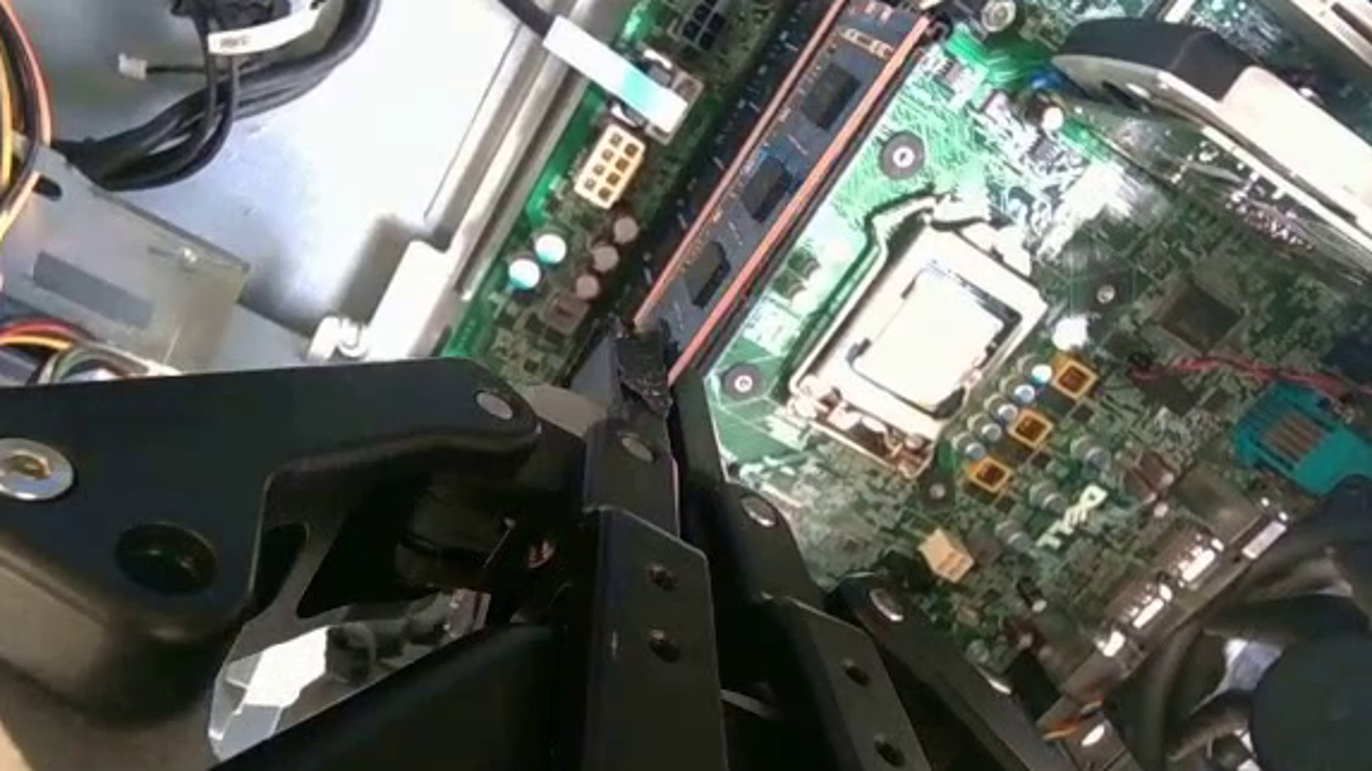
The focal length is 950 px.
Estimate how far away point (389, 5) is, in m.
0.244
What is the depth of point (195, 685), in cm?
6.9
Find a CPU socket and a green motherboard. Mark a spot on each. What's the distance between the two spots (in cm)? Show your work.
CPU socket: pixel (949, 307), depth ≈ 26.5 cm
Green motherboard: pixel (1097, 482), depth ≈ 30.0 cm
Difference across the image ≈ 7.9 cm
Depth difference = 30.0 - 26.5 = 3.5 cm
Straight-line distance = √(difference across the image² + depth difference²) = √(7.9² + 3.5²) = 8.6 cm
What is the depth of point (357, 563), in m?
0.103
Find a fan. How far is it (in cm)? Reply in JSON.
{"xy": [1246, 717], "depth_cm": 24.0}
